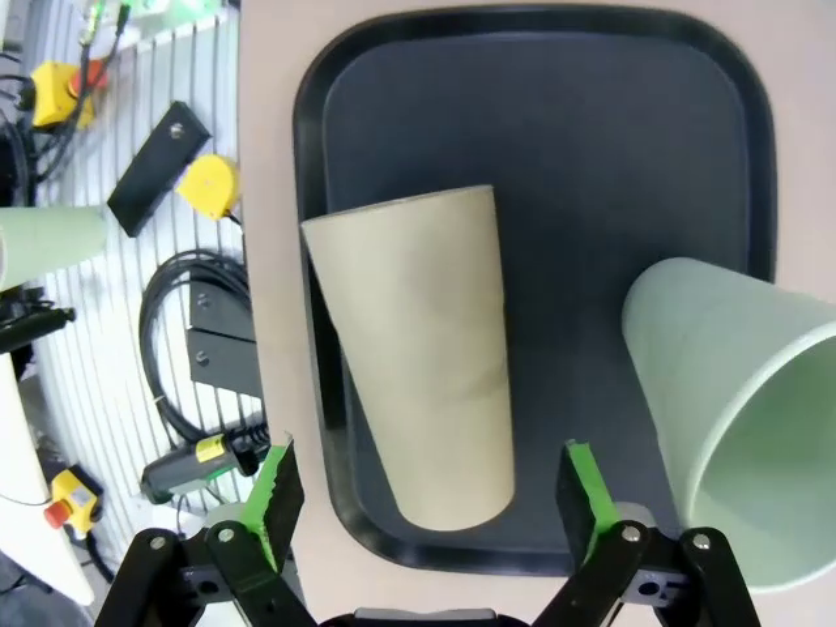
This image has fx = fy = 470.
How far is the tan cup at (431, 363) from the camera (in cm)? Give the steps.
Actual size ≈ 6.9 cm
Endpoints: (353, 379), (507, 349)
Size in pixels = √((507 − 353)² + (379 − 349)²) = 157 px
Distance from the camera = focal length × actual size / size in pixels = 470 × 6.9 / 157 = 20.7 cm
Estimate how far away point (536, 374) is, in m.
0.258
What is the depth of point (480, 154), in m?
0.235
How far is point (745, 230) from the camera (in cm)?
21.3
